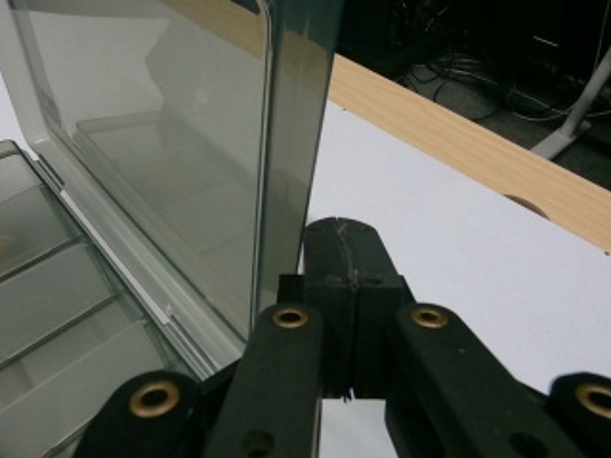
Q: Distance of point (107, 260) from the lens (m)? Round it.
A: 0.17m.
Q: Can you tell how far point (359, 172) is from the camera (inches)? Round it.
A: 11in.
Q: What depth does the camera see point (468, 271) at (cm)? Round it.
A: 23cm.
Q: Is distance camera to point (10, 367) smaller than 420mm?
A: Yes.
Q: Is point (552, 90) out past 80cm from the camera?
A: Yes.
